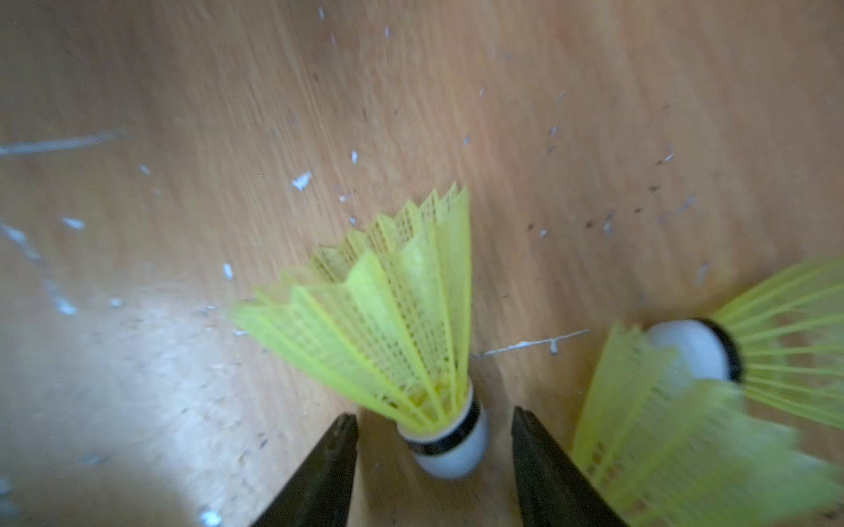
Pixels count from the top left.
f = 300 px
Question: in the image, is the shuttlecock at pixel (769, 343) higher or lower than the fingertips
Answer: higher

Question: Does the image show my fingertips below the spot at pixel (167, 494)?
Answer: no

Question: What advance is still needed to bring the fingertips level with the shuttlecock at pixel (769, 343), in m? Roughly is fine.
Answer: 0.02

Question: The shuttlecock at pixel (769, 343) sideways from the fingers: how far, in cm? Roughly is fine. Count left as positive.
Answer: -12

